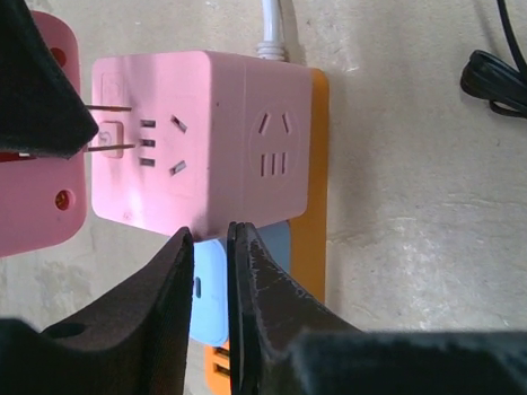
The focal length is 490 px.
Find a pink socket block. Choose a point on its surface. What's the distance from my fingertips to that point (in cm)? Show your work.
Where the fingertips would meet: at (218, 234), depth ~ 14.8 cm
Pink socket block: at (211, 169), depth ~ 14.8 cm
Forward = object depth - fingertip depth = 14.8 - 14.8 = 0.0 cm
Right of the fingertips ~ -0.2 cm
Down from the fingertips ~ -2.0 cm
Total distance = sqrt(forward**2 + right**2 + down**2) = sqrt(0.0**2 + (-0.2)**2 + (-2.0)**2) = 2.0 cm
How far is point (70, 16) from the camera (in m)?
0.334
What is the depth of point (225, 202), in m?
0.154
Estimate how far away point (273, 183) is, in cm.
17.4
